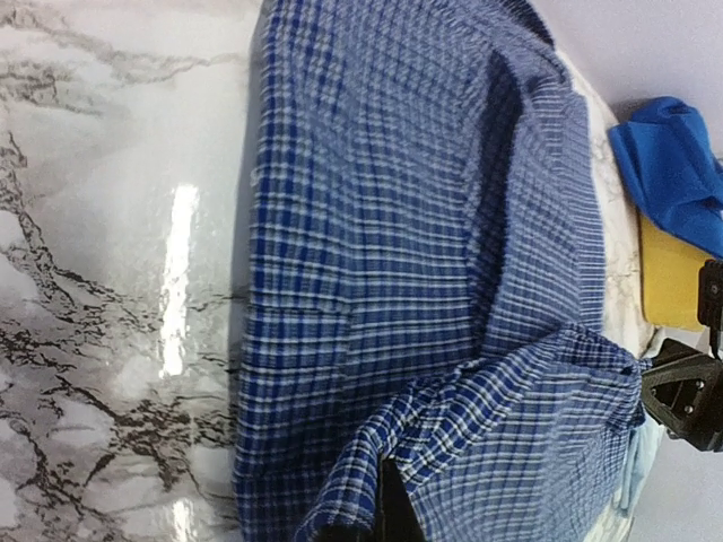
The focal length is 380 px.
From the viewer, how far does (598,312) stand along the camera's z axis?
0.850 ft

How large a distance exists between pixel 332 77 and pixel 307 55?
0.51 inches

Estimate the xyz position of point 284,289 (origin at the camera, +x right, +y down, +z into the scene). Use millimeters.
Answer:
(-26, 3, 116)

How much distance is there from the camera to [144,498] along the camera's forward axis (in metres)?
0.09

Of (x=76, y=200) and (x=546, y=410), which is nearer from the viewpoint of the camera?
(x=76, y=200)

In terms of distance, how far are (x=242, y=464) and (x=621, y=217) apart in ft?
1.51

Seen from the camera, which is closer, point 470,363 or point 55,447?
point 55,447

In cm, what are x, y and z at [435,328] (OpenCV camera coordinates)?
(2.7, 2.0, 15.3)

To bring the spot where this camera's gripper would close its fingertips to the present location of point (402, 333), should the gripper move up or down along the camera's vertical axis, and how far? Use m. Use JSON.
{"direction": "up", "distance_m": 0.032}

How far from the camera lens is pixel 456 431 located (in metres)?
0.13

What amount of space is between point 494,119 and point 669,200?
0.33 metres

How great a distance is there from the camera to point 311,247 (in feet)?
0.39

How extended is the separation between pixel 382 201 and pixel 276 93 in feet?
0.19

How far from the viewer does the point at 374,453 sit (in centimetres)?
9.3

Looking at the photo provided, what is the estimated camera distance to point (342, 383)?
12.5cm

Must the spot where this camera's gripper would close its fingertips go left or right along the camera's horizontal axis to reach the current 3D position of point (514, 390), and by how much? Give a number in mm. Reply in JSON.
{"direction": "right", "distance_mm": 56}

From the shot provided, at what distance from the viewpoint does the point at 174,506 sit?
0.321ft

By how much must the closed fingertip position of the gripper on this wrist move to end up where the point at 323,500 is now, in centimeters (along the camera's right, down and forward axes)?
(-1.0, -0.6, -2.2)

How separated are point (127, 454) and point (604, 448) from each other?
0.26 m

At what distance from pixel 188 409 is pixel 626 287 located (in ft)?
1.50

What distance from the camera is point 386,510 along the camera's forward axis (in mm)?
68

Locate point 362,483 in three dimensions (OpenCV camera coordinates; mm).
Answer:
(-1, 47, 78)

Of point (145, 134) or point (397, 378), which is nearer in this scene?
point (145, 134)

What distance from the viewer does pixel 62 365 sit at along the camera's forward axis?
8.2 centimetres

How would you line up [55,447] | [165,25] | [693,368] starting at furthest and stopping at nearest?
[693,368]
[165,25]
[55,447]

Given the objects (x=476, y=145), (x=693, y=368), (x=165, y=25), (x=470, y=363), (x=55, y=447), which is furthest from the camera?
(x=693, y=368)

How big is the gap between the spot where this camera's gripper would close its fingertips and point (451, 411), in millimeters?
44
